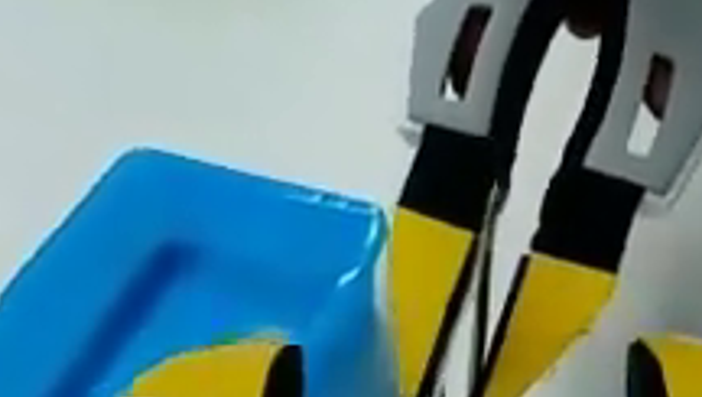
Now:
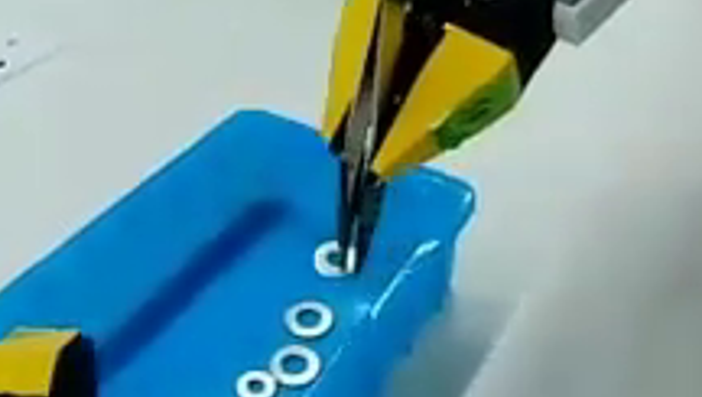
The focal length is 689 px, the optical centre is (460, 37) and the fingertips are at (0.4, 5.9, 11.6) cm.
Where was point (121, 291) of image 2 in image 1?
[41, 363]
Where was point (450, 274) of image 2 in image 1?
[375, 303]
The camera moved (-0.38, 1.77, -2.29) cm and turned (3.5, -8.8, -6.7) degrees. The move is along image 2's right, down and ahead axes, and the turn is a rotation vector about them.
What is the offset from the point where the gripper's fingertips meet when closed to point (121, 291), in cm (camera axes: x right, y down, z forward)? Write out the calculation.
In image 1: (41, 363)
Lens distortion: too large to triangulate
Depth by eye ≈ 24.5 cm
Right of the camera ≈ -14.0 cm
Down from the camera ≈ 10.4 cm
Offset = (right, down, depth) − fingertips = (-14.0, 10.4, 24.5) − (0.4, 5.9, 11.6) = (-14.4, 4.5, 12.9) cm
Would closing now pinch that exact spot? no
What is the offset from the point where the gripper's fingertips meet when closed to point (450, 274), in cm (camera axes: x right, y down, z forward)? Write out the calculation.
In image 1: (375, 303)
Lens distortion: large, but it has little effect on this depth
With the camera's turn undone = (375, 303) rotated by (-3.5, 8.8, 6.7) degrees = (447, 344)
Parallax in y = 344 − 274 = 70 px
Pixels from centre = 344 − 37 = 307 px
Depth = (focal length × move down − pixels from centre × move ahead) ÷ parallax = (689 × 1.77 − 307 × (-2.29)) ÷ 70 = (1219.53 − (-703.03)) ÷ 70 = 1922.56 ÷ 70 = 27.5 cm
Right of the camera ≈ -0.4 cm
Down from the camera ≈ 9.8 cm
Offset = (right, down, depth) − fingertips = (-0.4, 9.8, 27.5) − (0.4, 5.9, 11.6) = (-0.8, 3.9, 15.9) cm
Would closing now pinch that exact spot? no
